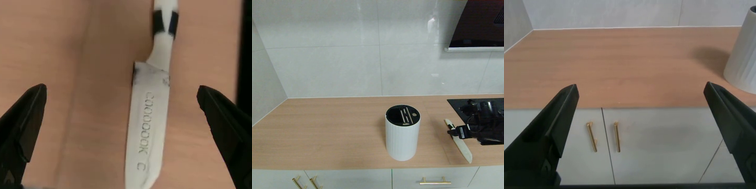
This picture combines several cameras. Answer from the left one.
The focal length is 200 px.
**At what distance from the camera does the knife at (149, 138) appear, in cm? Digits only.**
23.4

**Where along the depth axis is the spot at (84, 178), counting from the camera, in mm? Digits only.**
232

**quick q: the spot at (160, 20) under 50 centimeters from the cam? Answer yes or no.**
Yes.

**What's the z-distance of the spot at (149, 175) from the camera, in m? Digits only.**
0.227

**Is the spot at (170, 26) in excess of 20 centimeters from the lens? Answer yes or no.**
Yes.

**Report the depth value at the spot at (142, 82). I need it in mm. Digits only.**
247

